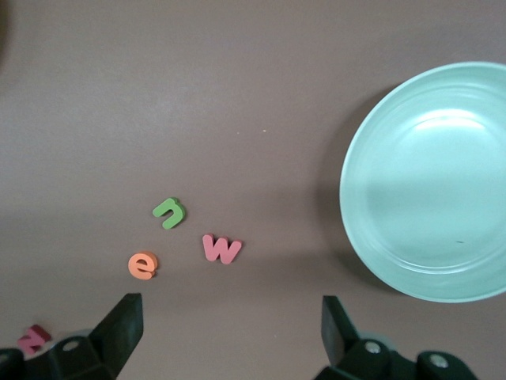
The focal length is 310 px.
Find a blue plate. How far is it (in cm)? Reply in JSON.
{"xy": [424, 174], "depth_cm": 26.9}
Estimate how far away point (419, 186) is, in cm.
27.1
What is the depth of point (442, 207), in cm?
27.3
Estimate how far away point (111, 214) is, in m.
0.29
